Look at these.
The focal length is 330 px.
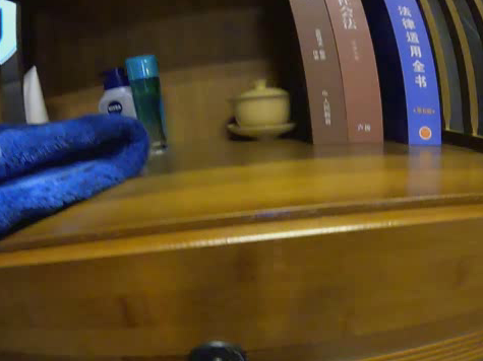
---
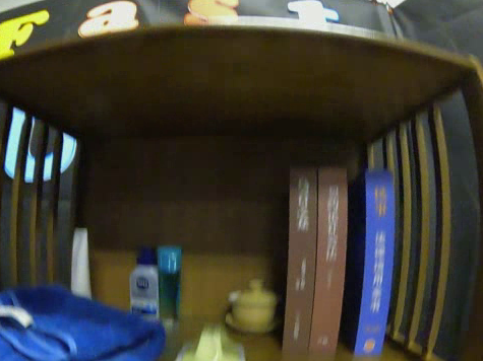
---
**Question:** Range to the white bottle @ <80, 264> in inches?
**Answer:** 18.6 in

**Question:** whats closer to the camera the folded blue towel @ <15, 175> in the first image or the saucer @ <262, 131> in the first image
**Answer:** The folded blue towel

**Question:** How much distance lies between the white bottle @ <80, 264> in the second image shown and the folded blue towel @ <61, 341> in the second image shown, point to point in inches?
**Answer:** 9.8 in

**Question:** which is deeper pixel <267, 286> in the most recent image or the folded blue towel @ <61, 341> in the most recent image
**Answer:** Pixel <267, 286> in the most recent image

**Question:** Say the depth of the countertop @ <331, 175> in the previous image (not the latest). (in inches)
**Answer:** 7.2 in

